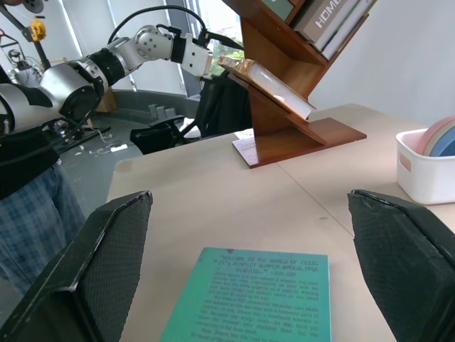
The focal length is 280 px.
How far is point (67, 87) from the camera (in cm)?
39.9
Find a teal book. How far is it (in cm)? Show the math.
Pixel: (244, 296)
Endpoints: (182, 294), (328, 294)
Size in the image = 328 - 182 = 146 px
Physical size ≈ 14.9 cm
Distance from the camera = focal length × physical size / size in the image = 280 × 14.9 / 146 = 28.6 cm
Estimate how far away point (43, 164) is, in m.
0.73
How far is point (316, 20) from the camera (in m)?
0.49
